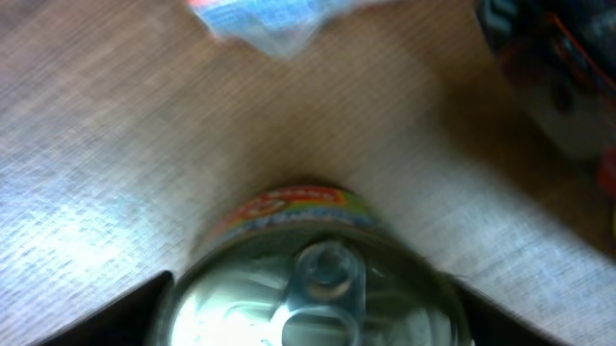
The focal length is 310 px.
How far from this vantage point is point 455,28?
3.65 inches

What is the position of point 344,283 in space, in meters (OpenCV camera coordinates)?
(0.009, 0.024, 0.068)

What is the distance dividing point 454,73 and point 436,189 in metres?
0.037

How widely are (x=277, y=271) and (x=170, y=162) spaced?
53mm

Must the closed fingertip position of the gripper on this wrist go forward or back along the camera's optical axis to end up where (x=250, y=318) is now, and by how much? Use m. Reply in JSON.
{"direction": "back", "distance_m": 0.025}

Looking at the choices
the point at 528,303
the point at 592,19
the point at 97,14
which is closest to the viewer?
the point at 592,19

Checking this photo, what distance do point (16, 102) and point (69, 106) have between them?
0.015m

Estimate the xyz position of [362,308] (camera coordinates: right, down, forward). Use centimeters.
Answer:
(1.3, 3.0, 6.9)

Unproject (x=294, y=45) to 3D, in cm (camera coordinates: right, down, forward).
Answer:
(-0.3, -3.7, 9.1)

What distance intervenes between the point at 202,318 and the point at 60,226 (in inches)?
2.61

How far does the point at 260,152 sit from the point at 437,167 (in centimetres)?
5.7

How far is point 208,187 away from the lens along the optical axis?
0.100 m

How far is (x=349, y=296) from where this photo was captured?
69 millimetres

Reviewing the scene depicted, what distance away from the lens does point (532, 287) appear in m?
0.110

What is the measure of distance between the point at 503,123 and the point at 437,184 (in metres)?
0.028

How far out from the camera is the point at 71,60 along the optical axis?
9.1 cm

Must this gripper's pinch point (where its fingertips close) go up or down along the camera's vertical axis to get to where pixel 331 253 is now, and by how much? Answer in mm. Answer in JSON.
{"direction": "up", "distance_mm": 17}

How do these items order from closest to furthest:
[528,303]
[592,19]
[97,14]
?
[592,19], [97,14], [528,303]

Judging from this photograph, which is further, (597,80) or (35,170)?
(35,170)

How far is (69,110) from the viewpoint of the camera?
0.094 metres

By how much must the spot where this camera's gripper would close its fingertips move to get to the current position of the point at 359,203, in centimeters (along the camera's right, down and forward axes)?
(1.7, -2.5, 0.0)

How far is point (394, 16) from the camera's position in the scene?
0.092m

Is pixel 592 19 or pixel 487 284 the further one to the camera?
pixel 487 284

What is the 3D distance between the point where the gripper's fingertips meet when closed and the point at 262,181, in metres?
0.035

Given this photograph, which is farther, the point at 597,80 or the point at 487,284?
the point at 487,284

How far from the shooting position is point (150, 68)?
93 mm

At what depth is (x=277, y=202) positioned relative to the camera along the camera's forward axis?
0.277 feet
